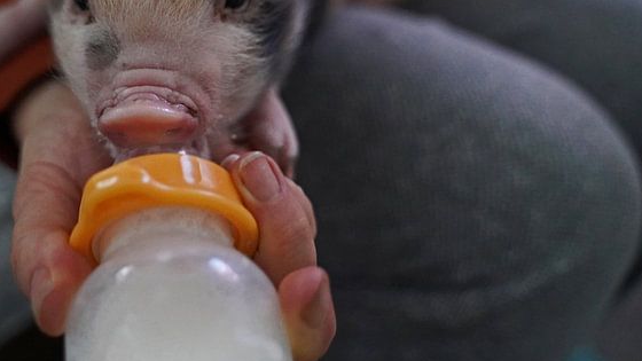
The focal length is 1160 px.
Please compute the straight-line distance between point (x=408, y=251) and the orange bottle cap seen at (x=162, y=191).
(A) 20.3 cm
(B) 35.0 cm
(A) 20.3 cm
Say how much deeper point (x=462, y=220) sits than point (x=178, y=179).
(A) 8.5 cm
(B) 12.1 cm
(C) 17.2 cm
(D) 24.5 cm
(C) 17.2 cm
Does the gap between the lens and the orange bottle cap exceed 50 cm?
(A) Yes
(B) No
(B) No
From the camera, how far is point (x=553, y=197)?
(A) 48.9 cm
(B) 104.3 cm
(A) 48.9 cm
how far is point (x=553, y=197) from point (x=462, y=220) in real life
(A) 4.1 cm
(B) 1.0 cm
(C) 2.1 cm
(A) 4.1 cm
